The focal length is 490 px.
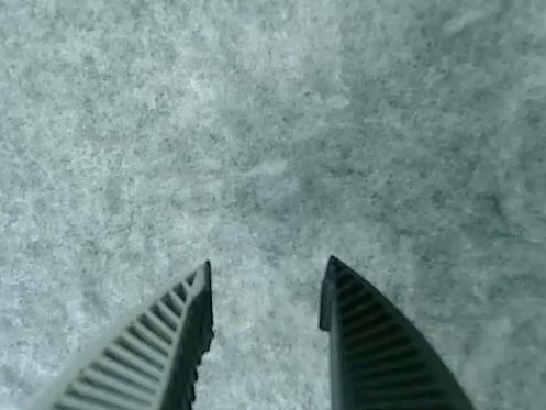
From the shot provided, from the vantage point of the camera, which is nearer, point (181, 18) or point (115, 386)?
point (115, 386)

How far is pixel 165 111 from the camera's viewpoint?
0.152 m

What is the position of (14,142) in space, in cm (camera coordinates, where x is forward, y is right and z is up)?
(15.8, -8.2, 2.0)

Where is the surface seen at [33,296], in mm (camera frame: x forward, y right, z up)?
(163, -80, -30)

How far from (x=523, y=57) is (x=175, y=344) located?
0.118 m

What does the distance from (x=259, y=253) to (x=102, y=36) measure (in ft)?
0.265

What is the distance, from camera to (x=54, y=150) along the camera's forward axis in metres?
0.157

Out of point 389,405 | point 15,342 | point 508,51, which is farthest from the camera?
point 15,342

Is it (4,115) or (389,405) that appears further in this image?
(4,115)

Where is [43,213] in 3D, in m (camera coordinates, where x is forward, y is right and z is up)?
(0.160, -0.074, -0.003)

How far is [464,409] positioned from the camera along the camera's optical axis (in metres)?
0.082

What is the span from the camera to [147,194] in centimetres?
15.5

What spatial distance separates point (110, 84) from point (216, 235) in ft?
0.185

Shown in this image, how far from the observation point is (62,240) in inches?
6.30

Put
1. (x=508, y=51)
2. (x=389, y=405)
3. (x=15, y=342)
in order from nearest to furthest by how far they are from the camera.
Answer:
(x=389, y=405), (x=508, y=51), (x=15, y=342)

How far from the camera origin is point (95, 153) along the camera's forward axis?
0.510ft

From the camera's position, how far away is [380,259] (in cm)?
14.8

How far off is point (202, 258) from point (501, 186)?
9.0 centimetres

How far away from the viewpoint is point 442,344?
149mm

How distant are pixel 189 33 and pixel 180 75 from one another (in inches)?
0.48

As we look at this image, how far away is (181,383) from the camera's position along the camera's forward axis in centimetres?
9.5

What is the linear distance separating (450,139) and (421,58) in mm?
24

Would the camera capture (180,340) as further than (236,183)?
No
